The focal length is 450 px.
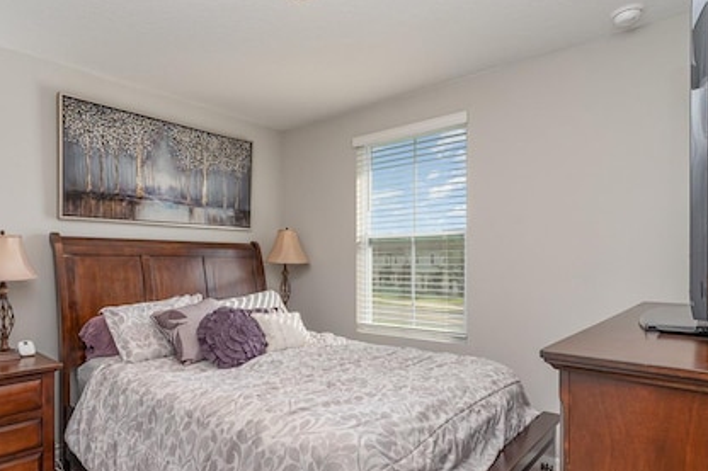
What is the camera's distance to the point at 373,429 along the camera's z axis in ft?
4.90

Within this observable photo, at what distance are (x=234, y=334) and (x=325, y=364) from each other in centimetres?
54

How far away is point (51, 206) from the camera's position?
8.92ft

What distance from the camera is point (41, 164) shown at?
268cm

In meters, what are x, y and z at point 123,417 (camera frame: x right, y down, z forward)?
(-1.15, 0.90, 2.04)

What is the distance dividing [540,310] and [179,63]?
9.14ft

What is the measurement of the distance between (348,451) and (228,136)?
3123 mm

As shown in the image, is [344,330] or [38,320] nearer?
[38,320]

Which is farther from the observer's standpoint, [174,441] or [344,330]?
[344,330]

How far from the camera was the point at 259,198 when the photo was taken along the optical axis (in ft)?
13.7

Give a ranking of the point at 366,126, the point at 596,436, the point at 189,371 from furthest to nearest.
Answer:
1. the point at 366,126
2. the point at 189,371
3. the point at 596,436

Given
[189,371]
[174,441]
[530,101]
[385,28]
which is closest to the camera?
[174,441]

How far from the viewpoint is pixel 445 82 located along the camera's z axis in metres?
3.41

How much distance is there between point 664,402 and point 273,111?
11.7 feet

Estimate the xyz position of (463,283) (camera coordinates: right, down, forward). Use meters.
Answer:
(0.75, 0.35, 3.32)

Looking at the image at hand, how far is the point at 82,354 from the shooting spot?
2.62 meters

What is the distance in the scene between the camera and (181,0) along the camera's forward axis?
2234mm

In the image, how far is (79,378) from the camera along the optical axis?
8.23 ft

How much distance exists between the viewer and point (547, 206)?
3011 millimetres

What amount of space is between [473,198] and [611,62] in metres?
1.04

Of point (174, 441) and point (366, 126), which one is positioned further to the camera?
point (366, 126)

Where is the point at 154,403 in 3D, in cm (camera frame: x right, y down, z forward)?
(-93, 78, 192)

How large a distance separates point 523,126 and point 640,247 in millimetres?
994
